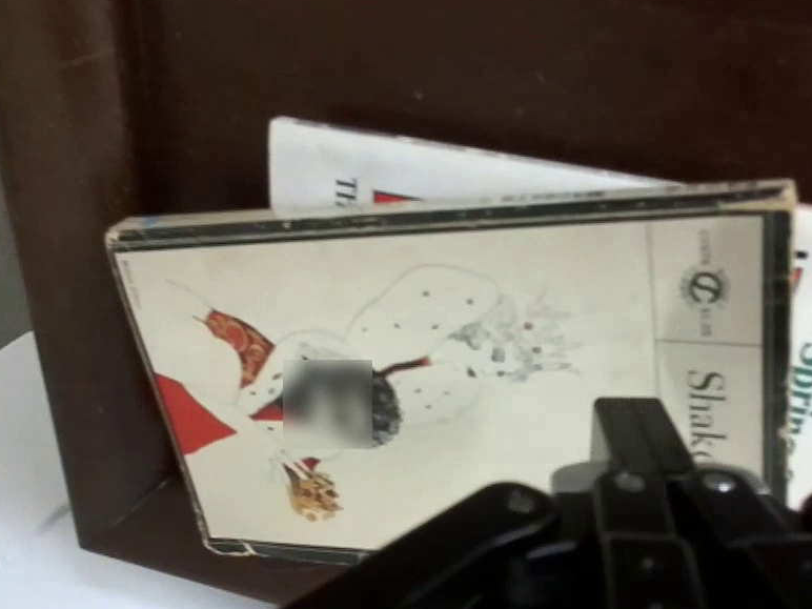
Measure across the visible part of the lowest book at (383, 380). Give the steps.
Actual size ≈ 17.2 cm
Edges: (156, 394), (788, 356)
Size in the image = √((788 - 156)² + (394 - 356)²) = 633 px
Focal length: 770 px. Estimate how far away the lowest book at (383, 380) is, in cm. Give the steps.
Depth = focal length × actual size / size in the image = 770 × 17.2 / 633 = 20.9 cm
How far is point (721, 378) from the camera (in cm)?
17.9
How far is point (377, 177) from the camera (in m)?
0.20
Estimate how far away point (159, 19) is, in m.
0.22
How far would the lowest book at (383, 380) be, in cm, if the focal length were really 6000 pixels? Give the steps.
Depth = focal length × actual size / size in the image = 6000 × 17.2 / 633 = 163.0 cm
